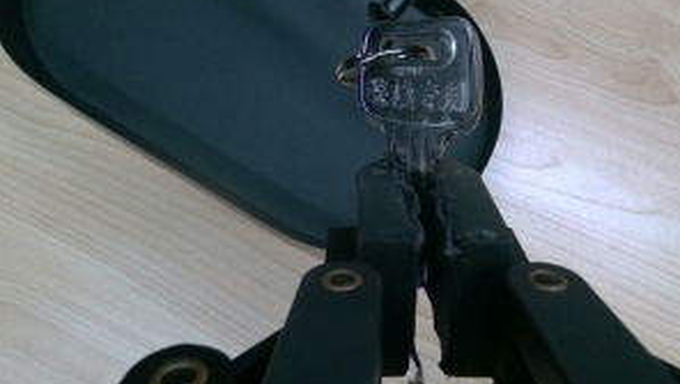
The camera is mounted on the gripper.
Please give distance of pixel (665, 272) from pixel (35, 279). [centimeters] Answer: That's roughly 35.7 centimeters.
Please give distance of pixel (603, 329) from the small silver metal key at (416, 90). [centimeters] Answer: That's roughly 5.6 centimeters.
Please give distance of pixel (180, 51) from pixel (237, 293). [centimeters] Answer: That's roughly 14.2 centimeters.
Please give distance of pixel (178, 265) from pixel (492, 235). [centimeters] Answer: That's roughly 24.3 centimeters.
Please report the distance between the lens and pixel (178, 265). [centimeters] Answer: The camera is 29.2 centimeters from pixel (178, 265).
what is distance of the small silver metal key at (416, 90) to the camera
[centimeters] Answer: Maybe 10.0 centimeters.
